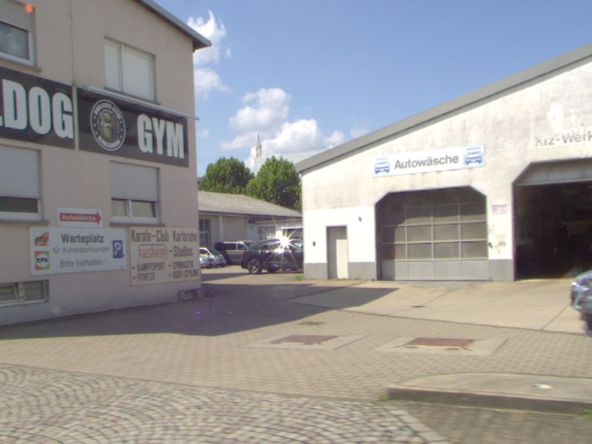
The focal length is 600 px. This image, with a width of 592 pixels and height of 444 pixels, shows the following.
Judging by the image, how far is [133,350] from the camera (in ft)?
28.4

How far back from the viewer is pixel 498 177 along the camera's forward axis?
21276mm

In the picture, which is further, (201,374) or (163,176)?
(163,176)

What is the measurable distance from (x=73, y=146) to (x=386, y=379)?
10.0m

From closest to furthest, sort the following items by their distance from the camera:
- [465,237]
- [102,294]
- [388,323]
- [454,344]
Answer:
1. [454,344]
2. [388,323]
3. [102,294]
4. [465,237]

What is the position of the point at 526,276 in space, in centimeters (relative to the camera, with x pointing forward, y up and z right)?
(2282, -196, 836)

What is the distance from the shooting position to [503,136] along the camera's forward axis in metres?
21.3

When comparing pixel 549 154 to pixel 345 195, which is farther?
pixel 345 195

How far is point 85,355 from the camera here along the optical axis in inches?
328

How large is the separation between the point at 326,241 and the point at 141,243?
10.0m

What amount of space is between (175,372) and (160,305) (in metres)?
8.57

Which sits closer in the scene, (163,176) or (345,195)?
(163,176)

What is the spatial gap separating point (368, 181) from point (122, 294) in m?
11.5

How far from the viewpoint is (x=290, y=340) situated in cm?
925

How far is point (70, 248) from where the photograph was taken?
13404 millimetres

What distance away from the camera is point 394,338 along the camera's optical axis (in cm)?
930

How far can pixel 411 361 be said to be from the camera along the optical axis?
7.41 m

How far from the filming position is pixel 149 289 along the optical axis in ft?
51.8

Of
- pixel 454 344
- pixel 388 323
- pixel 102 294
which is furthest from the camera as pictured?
pixel 102 294

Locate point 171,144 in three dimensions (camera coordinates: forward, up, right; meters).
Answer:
(17.00, 2.10, -3.53)

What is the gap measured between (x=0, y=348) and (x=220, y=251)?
41994 millimetres

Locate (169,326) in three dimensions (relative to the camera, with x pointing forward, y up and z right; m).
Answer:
(11.55, -1.96, -2.49)

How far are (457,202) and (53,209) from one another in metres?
14.5
